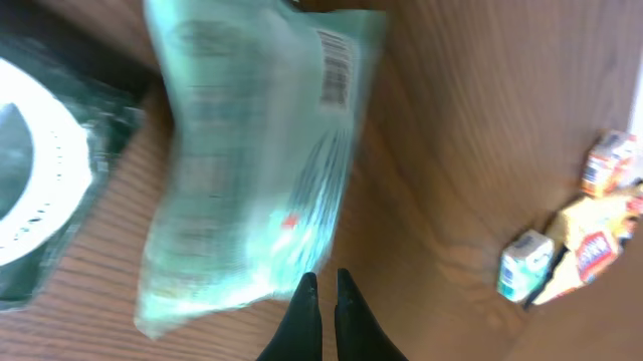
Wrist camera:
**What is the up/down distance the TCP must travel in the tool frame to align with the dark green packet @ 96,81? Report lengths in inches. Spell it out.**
Up by two inches

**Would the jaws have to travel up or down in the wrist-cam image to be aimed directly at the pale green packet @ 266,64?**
Up

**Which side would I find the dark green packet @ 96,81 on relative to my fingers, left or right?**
Left

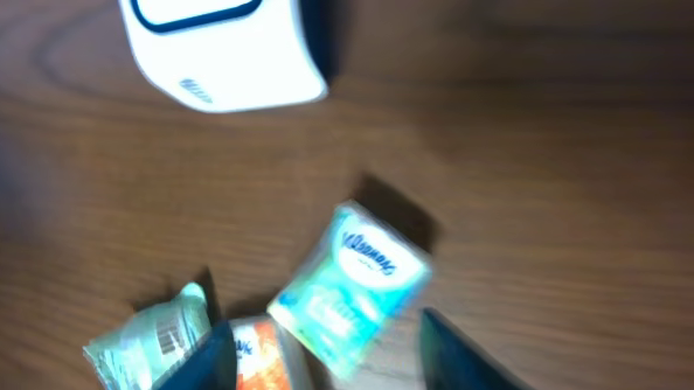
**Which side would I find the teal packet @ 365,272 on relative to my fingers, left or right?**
Right

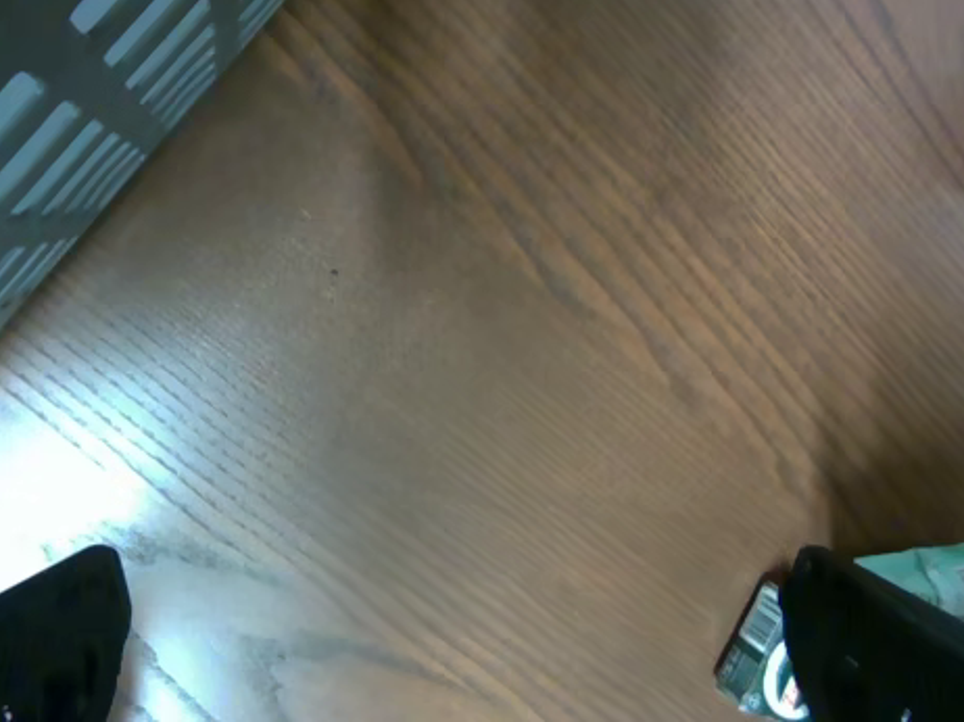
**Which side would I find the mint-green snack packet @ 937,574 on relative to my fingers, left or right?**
Right

